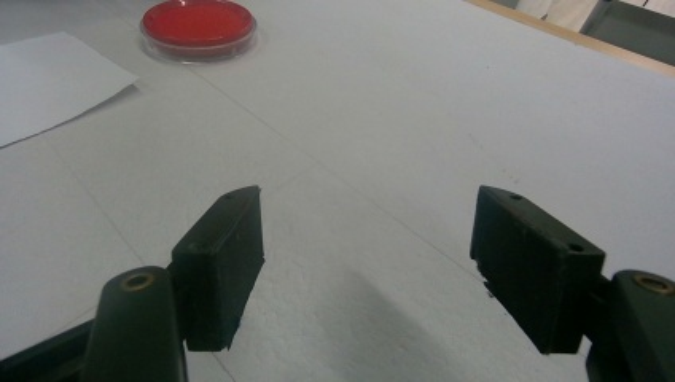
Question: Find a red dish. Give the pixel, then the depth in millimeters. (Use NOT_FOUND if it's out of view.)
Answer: (x=199, y=24), 244 mm

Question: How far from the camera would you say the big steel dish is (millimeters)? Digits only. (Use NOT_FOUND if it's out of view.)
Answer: NOT_FOUND

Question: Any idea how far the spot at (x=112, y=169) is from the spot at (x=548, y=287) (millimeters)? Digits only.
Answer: 180

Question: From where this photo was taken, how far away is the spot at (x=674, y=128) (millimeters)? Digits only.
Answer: 237

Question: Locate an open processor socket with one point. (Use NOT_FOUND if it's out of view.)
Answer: NOT_FOUND

